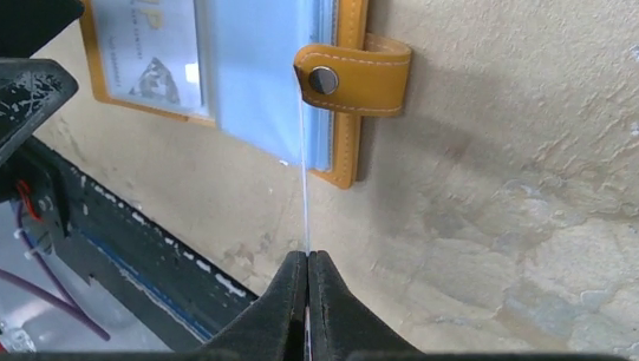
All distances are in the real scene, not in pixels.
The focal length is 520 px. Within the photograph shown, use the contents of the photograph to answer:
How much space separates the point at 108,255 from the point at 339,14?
1.047 ft

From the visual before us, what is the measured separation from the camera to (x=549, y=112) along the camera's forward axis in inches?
5.88

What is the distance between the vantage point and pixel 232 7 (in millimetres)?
201

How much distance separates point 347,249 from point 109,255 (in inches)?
10.20

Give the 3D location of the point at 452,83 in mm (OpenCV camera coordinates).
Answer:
(43, -31, 166)

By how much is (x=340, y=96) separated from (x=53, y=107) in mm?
97

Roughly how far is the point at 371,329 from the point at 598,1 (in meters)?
0.104

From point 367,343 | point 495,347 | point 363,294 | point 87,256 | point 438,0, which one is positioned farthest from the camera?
point 87,256

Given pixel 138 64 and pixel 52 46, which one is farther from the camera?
pixel 52 46

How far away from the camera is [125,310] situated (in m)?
0.435

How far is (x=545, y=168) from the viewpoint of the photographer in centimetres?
15.6

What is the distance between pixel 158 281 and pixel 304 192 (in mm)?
191

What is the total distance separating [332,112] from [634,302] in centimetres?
11.5

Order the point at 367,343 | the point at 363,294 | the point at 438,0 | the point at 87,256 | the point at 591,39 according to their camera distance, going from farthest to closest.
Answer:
the point at 87,256, the point at 363,294, the point at 438,0, the point at 591,39, the point at 367,343

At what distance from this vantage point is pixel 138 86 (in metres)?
0.251

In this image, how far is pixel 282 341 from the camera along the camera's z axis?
7.9 centimetres

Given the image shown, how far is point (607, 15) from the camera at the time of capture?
0.432 ft

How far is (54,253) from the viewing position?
51.3cm

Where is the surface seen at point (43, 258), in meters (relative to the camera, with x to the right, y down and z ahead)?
(-0.299, 0.085, 0.544)

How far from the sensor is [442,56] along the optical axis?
0.542 feet

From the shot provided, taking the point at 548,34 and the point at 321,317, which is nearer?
the point at 321,317

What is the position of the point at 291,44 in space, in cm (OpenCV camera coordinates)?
(-1.0, -4.9, 18.6)

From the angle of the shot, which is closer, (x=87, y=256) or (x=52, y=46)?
(x=52, y=46)
